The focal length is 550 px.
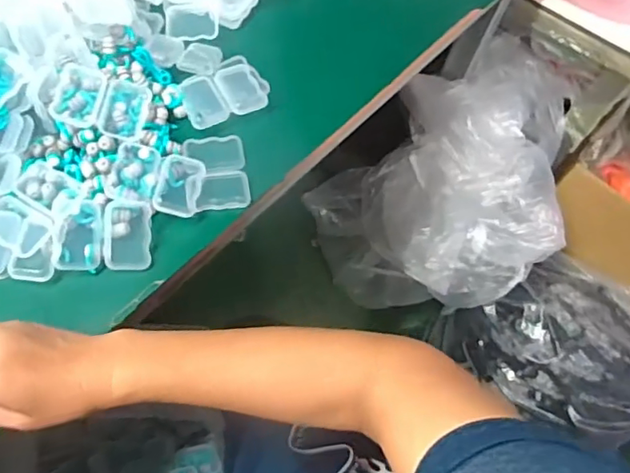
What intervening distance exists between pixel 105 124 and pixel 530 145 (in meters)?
0.690

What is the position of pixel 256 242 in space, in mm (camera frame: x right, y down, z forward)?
(-137, 14, 1254)

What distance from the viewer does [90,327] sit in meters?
0.431

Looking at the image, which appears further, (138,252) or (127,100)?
(127,100)

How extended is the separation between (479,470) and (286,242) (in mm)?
1019

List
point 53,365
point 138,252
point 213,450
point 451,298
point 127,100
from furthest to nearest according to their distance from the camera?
point 451,298 → point 213,450 → point 127,100 → point 138,252 → point 53,365

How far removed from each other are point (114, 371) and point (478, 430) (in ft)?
0.750

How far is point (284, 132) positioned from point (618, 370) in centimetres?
64.4

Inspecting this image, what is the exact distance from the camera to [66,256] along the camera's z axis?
1.411 feet

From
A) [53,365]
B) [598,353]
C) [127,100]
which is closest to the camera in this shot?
[53,365]

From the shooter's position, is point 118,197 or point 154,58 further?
point 154,58

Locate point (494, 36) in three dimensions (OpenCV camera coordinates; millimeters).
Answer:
(268, -301, 855)

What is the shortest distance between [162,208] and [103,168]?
0.059 meters

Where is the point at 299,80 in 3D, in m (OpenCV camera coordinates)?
(-0.021, -0.207, 0.728)

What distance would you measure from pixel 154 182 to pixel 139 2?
239mm

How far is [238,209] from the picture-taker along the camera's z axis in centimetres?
47.8

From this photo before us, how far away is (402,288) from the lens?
1119 millimetres

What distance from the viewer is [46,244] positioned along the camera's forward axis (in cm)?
41.9

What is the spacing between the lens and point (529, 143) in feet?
2.979

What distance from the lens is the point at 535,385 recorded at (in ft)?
3.030

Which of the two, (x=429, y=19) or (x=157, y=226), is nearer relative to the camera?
(x=157, y=226)

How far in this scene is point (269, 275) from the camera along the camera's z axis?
4.143ft

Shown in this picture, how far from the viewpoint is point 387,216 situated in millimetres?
982
